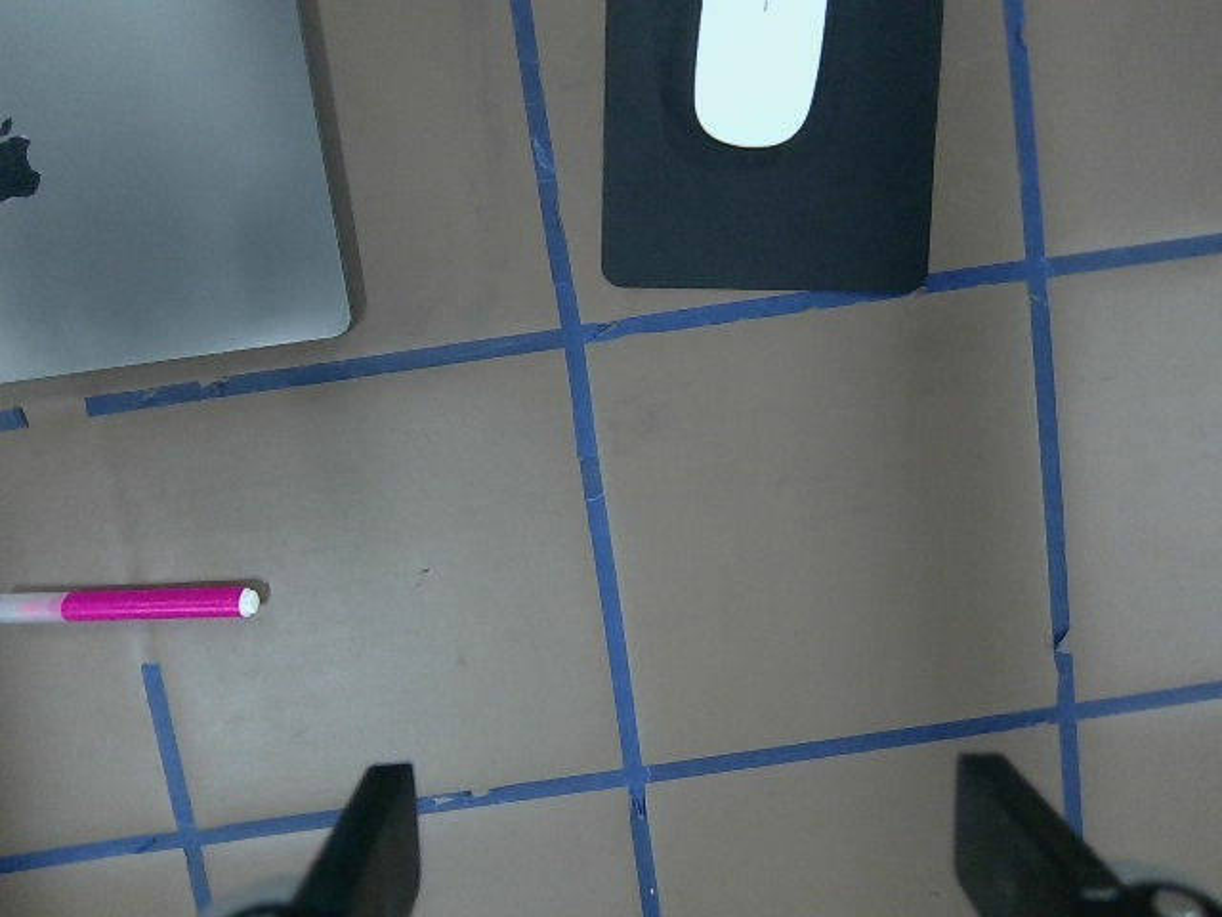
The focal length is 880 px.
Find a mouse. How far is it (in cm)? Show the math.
Pixel: (760, 75)
Edge pixels: (696, 66), (816, 76)
Apparent size = sqrt((816 - 696)^2 + (76 - 66)^2) = 120 px
True size ≈ 5.8 cm
Depth = focal length * true size / apparent size = 880 * 5.8 / 120 = 42.5 cm
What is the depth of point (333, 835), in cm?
12.3
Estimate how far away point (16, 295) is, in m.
0.433
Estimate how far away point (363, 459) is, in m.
0.457
